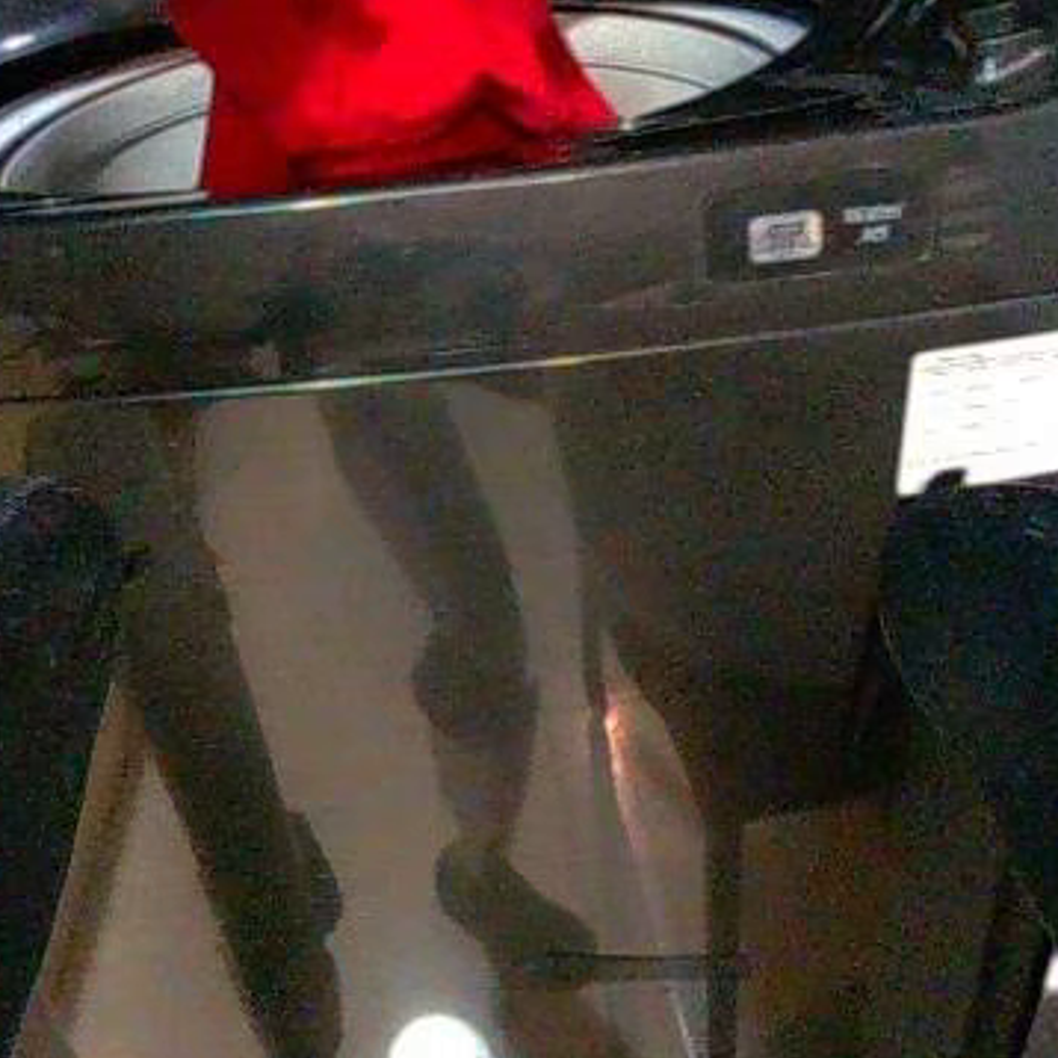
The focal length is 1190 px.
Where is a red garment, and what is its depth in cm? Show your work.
Location: (412, 57)
Edge pixels: (218, 75), (549, 11)
Size in the image = sqrt((549 - 218)^2 + (75 - 11)^2) = 337 px
Physical size: about 11.4 cm
Depth = focal length * physical size / size in the image = 1190 * 11.4 / 337 = 40.3 cm
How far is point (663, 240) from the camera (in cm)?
30.8
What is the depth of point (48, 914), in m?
0.081
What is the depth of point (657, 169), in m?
0.301
